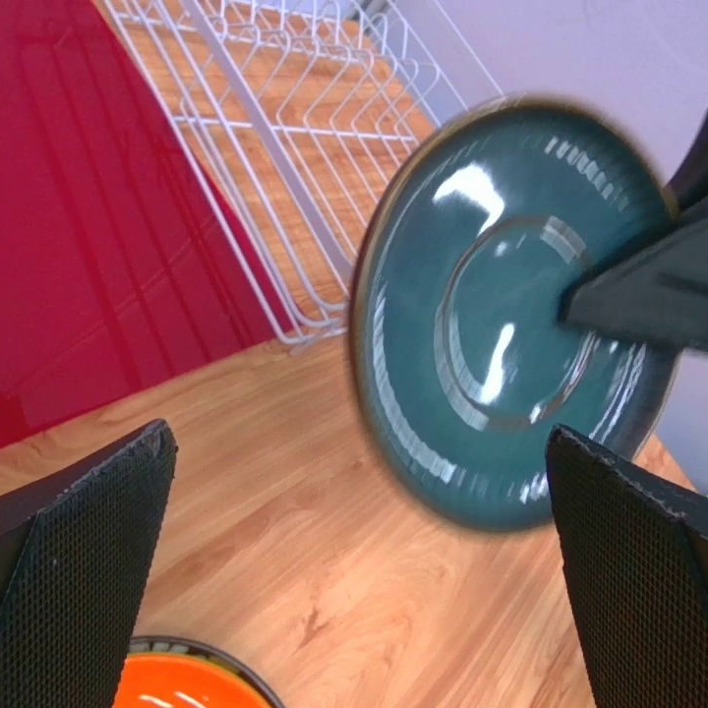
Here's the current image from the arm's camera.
### Is the closest approach of the TCP's axis to the green plate at pixel 523,195 within 4 centimeters?
(A) Yes
(B) No
(B)

### If the end effector travels 15 centimeters straight along where it's pointed, does it stop short of the green plate at pixel 523,195?
(A) No
(B) Yes
(A)

### What lateral offset do the fingertips have to make up to be aligned with the orange plate at pixel 165,679?
(A) 8 centimeters left
(B) 8 centimeters right
(A)

### Find the distance between the orange plate at pixel 165,679 and the camera.
(A) 41 centimeters
(B) 27 centimeters
(C) 64 centimeters
(D) 100 centimeters
(B)

